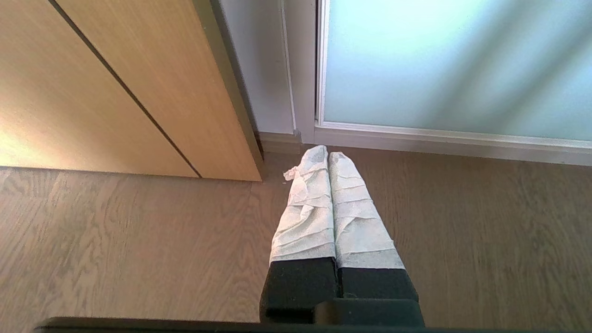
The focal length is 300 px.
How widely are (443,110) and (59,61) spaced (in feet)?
2.165

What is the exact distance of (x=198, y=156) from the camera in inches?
23.75

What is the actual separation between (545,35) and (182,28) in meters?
0.511

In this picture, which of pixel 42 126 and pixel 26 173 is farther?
pixel 26 173

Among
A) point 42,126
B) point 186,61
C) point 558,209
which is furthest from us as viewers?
point 558,209

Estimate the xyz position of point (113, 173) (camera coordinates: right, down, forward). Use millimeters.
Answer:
(-441, 7, 733)

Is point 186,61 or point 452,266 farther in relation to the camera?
point 452,266

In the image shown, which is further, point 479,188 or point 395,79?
point 479,188

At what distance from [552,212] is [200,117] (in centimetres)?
79.0

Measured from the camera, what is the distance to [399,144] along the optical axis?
2.440 feet

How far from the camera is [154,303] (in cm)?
61.5

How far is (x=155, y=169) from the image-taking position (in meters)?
0.684

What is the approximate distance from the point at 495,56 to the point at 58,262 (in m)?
0.942

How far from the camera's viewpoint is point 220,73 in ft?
1.256

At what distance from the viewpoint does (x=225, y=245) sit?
0.662 meters

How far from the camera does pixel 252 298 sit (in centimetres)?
61.7

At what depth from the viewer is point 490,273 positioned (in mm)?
639

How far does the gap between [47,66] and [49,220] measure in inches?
18.26

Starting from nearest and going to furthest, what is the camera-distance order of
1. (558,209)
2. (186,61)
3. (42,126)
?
(186,61) < (42,126) < (558,209)

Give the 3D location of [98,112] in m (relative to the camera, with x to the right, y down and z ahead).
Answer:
(-0.316, -0.094, 0.485)

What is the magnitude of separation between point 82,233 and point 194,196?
0.259 metres

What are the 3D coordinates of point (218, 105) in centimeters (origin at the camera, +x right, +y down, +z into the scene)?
(-11.3, -9.6, 44.3)

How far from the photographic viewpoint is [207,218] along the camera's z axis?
687mm
